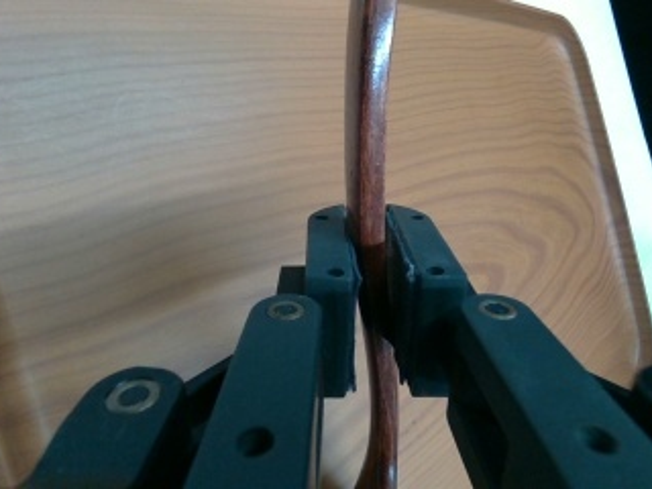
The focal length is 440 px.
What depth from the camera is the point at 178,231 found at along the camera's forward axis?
0.117 metres

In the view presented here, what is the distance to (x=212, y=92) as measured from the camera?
0.130 m

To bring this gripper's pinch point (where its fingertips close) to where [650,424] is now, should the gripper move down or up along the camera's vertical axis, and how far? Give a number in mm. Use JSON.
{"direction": "down", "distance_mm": 22}

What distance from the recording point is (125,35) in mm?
116

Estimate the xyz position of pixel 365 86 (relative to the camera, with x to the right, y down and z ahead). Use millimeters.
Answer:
(7, -29, 82)

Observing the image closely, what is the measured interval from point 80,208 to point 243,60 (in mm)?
68

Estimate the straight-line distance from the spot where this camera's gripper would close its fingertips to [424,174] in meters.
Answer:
0.090

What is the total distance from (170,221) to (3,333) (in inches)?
1.70

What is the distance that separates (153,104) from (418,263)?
0.083 meters

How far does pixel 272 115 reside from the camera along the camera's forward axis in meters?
0.142

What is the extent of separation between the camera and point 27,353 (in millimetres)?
93

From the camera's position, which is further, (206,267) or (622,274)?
(622,274)

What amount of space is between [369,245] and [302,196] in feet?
0.199

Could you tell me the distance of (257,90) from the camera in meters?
0.140

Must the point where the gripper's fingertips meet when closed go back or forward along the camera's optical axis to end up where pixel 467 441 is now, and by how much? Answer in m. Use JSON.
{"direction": "back", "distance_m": 0.040}

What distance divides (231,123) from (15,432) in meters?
0.092

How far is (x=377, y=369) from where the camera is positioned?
0.316 feet

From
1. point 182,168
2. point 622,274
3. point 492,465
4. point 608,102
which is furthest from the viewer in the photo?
point 608,102

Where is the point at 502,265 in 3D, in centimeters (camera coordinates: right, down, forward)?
(8.8, 1.1, 21.9)

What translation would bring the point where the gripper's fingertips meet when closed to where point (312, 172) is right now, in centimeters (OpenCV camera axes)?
(-1.7, -2.6, 3.8)

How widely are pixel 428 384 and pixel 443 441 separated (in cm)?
10.5

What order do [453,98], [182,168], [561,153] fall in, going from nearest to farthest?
1. [182,168]
2. [453,98]
3. [561,153]

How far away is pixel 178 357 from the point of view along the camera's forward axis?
11.3 centimetres

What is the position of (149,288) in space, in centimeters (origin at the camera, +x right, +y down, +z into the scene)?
(-4.4, 1.1, 11.1)

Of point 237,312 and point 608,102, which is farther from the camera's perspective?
point 608,102

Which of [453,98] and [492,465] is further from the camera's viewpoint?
[453,98]

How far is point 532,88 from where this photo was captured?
0.274 metres
